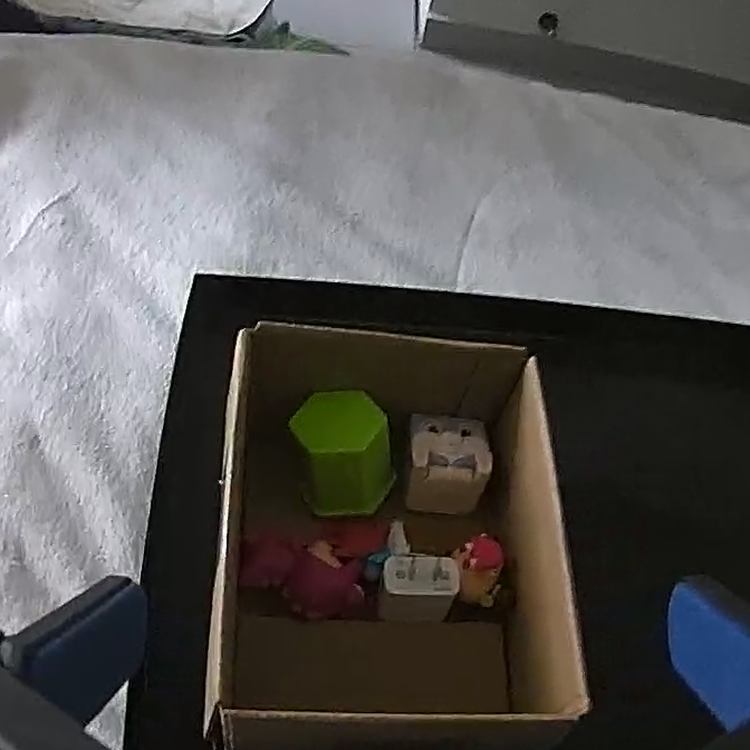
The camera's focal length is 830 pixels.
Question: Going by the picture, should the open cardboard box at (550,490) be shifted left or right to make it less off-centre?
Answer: left

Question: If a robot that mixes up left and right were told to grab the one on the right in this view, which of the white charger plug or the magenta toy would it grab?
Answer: the magenta toy

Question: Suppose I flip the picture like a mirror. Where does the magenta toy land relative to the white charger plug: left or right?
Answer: right

